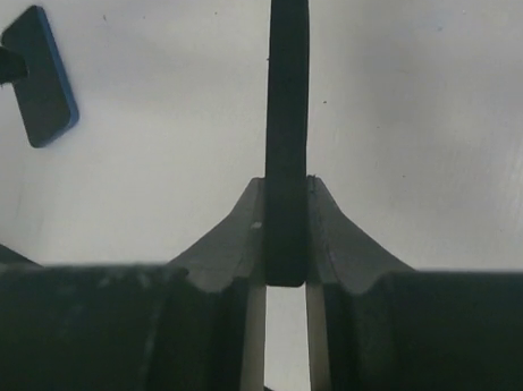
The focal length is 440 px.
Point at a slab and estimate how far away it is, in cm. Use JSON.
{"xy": [290, 26], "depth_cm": 13.9}
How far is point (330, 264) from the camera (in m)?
0.077
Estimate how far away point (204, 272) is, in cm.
7.4
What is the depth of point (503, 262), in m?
0.284
